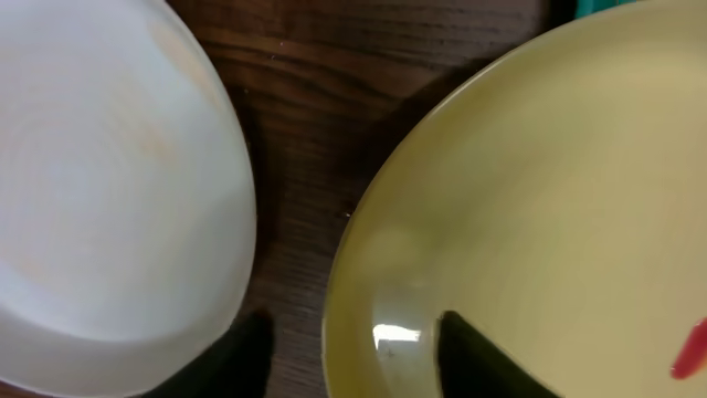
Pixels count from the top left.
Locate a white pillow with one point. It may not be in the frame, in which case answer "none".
none
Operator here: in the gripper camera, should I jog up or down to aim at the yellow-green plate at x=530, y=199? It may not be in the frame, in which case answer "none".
Up
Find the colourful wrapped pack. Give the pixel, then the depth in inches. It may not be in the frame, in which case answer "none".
none
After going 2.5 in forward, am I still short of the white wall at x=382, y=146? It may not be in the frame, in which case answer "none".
none
